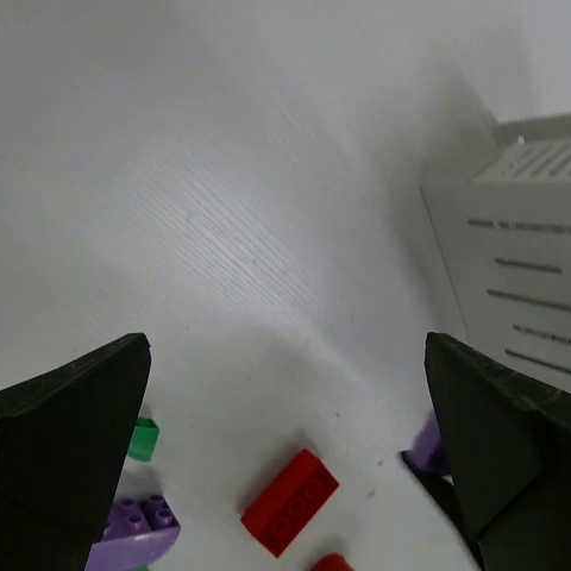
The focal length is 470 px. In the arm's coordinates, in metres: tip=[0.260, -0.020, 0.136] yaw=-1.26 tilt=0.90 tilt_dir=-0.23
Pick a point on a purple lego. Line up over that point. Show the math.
Purple lego: pixel (140, 529)
Spot straight below the gripper: (162, 291)
Offset right in the image: about -0.025 m
Offset up in the image: about -0.121 m
Image right, in the arm's axes = (cos(yaw), sin(yaw)) = (cos(-1.26), sin(-1.26)) = (0.306, -0.952)
Image up, in the arm's axes = (-sin(yaw), cos(yaw)) = (0.952, 0.306)
Move = offset right * image right + offset up * image up = -0.025 * (0.306, -0.952) + (-0.121) * (0.952, 0.306) = (-0.123, -0.013) m
Target = tip + move = (0.260, -0.020) + (-0.123, -0.013) = (0.137, -0.033) m
Length of the move = sqrt((-0.123)^2 + (-0.013)^2) = 0.124 m
Lined up before moving (within 0.02 m)? 0.124 >= 0.02, so no
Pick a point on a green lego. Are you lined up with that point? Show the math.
Green lego: pixel (146, 428)
Spot straight below the gripper: (162, 291)
Offset right in the image: about -0.016 m
Offset up in the image: about -0.072 m
Image right, in the arm's axes = (cos(yaw), sin(yaw)) = (cos(-1.26), sin(-1.26)) = (0.306, -0.952)
Image up, in the arm's axes = (-sin(yaw), cos(yaw)) = (0.952, 0.306)
Move = offset right * image right + offset up * image up = -0.016 * (0.306, -0.952) + (-0.072) * (0.952, 0.306) = (-0.073, -0.007) m
Target = tip + move = (0.260, -0.020) + (-0.073, -0.007) = (0.187, -0.027) m
Length of the move = sqrt((-0.073)^2 + (-0.007)^2) = 0.073 m
Lined up (within 0.02 m)? 0.073 >= 0.02, so no
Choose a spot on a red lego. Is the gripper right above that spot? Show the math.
Red lego: pixel (305, 484)
Spot straight below the gripper: (162, 291)
Offset right in the image: about 0.083 m
Offset up in the image: about -0.136 m
Image right, in the arm's axes = (cos(yaw), sin(yaw)) = (cos(-1.26), sin(-1.26)) = (0.306, -0.952)
Image up, in the arm's axes = (-sin(yaw), cos(yaw)) = (0.952, 0.306)
Move = offset right * image right + offset up * image up = 0.083 * (0.306, -0.952) + (-0.136) * (0.952, 0.306) = (-0.104, -0.121) m
Target = tip + move = (0.260, -0.020) + (-0.104, -0.121) = (0.156, -0.141) m
Length of the move = sqrt((-0.104)^2 + (-0.121)^2) = 0.160 m
Lined up (within 0.02 m)? 0.160 >= 0.02, so no
